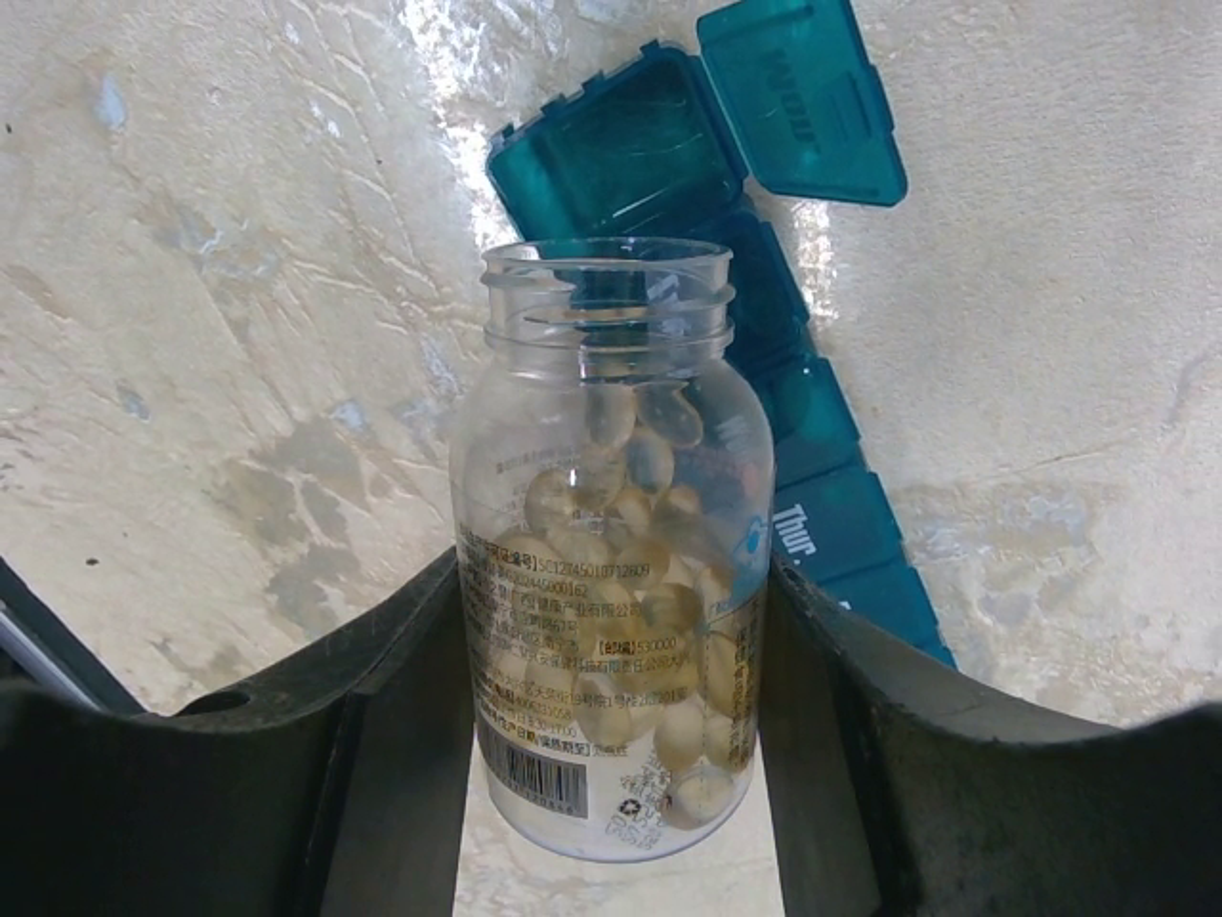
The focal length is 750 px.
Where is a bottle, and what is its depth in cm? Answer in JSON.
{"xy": [613, 444], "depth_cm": 10.0}
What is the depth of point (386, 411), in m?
0.180
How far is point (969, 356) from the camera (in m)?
0.164
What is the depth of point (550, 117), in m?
0.123
